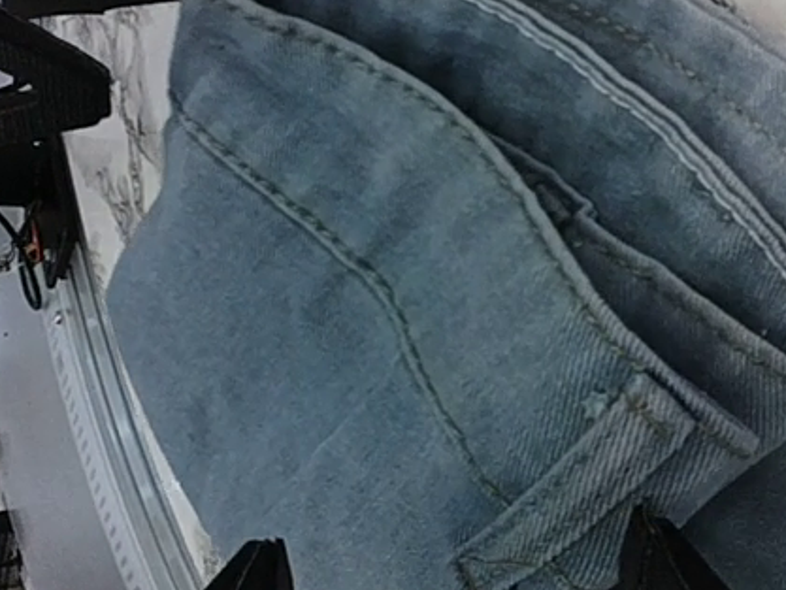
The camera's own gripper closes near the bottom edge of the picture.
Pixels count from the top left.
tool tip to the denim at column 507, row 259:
6 centimetres
